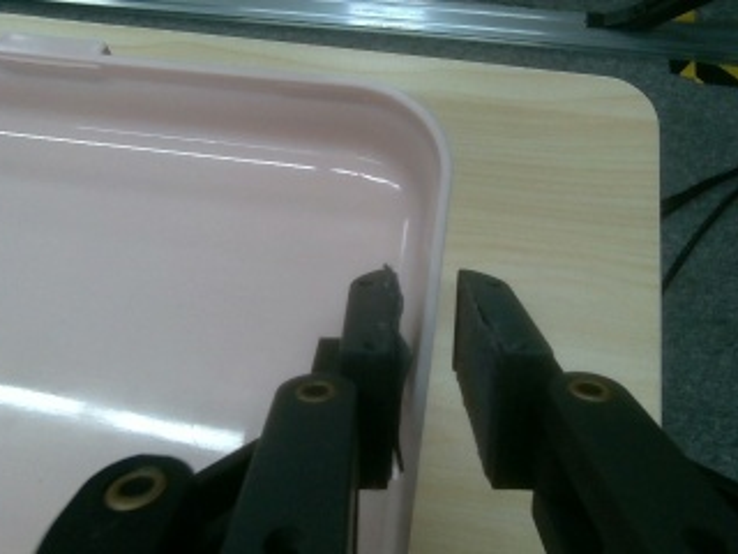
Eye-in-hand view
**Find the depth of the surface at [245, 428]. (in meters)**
0.168 meters

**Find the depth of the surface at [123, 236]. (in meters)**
0.192 meters

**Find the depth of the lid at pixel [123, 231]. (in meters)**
0.193 meters

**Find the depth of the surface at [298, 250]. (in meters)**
0.182 meters

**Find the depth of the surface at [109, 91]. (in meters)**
0.189 meters

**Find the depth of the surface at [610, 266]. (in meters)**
0.210 meters

